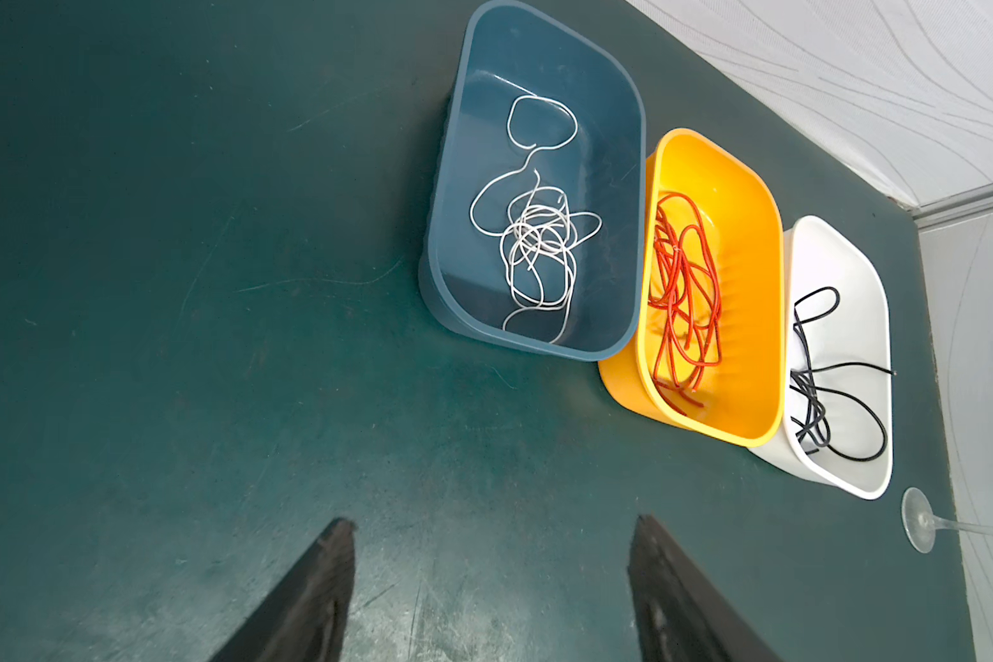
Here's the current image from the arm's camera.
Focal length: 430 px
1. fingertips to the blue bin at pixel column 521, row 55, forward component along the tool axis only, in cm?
34.0 cm.
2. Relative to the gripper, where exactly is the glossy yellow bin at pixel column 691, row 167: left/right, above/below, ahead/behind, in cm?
Right: 19.2 cm, up: 1.1 cm, forward: 36.1 cm.
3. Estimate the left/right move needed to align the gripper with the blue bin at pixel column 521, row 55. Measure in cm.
Right: 2.4 cm.
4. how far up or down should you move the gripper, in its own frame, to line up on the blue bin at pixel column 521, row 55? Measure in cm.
Up: 9.9 cm.
